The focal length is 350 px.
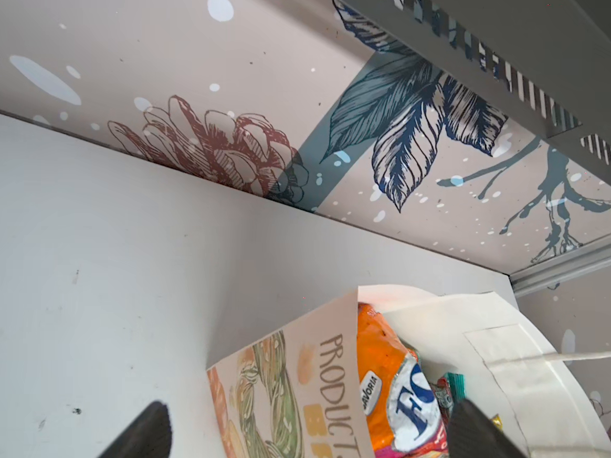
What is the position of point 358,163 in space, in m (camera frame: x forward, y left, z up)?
(0.500, -0.076, 0.087)

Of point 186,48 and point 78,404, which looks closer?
point 78,404

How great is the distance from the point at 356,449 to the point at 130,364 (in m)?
0.266

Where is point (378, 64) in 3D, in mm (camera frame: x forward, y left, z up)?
(373, -78, 166)

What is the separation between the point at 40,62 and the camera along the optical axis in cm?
34.5

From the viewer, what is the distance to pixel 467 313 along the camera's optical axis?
0.262 m

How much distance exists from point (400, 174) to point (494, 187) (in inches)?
6.54

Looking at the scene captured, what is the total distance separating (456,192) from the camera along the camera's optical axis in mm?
571

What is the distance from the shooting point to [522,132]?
1.535 ft

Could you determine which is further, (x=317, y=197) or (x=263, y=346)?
(x=317, y=197)

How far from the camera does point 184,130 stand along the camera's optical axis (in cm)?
42.8

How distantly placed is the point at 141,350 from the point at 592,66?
400 millimetres

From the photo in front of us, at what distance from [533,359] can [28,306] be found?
41.2cm

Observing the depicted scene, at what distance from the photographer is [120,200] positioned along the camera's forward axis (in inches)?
15.75

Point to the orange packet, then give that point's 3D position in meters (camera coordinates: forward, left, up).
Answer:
(385, 382), at (0.190, -0.042, -0.075)

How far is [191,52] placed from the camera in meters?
0.349

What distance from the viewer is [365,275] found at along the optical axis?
56.0 centimetres

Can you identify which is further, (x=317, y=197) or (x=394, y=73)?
(x=317, y=197)
